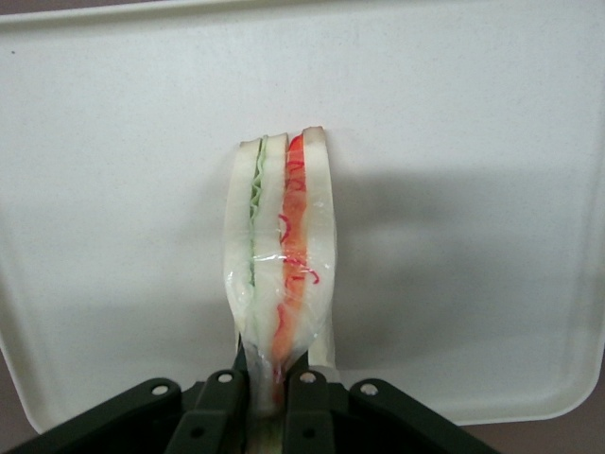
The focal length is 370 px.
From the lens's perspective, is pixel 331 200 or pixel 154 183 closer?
pixel 331 200

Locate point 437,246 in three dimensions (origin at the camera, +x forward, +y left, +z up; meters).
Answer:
(0.220, -0.080, -0.009)

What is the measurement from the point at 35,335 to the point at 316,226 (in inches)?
8.30

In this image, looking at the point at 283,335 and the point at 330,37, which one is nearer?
the point at 283,335

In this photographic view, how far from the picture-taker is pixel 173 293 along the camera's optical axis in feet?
0.755

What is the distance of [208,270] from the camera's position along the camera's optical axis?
22.6cm

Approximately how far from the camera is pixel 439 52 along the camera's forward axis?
0.190 m

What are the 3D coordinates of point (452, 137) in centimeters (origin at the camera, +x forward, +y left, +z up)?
(20.2, -8.1, 5.2)

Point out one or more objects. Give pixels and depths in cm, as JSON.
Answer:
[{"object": "sandwich", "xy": [282, 264], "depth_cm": 14.9}, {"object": "tray", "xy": [472, 188], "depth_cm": 21.0}]

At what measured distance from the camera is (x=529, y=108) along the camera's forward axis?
0.197 meters

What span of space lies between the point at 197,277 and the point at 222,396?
12.9 cm

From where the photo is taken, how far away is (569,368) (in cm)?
24.5

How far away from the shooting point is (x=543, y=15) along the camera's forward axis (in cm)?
18.5

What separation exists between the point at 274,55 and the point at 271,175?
0.216ft

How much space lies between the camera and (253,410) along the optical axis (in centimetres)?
13.0

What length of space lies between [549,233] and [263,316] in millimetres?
182

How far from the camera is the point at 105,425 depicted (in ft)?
0.309
